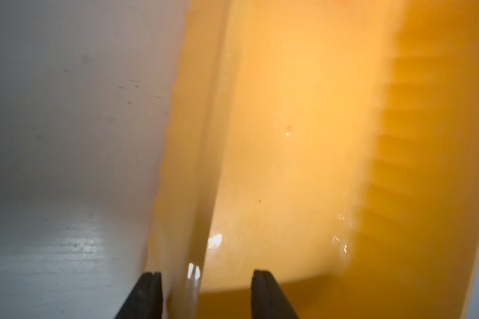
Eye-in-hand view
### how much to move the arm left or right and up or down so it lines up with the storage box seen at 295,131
Jog 4.8 cm to the right and 0.7 cm up.

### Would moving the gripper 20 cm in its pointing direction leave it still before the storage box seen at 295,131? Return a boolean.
False

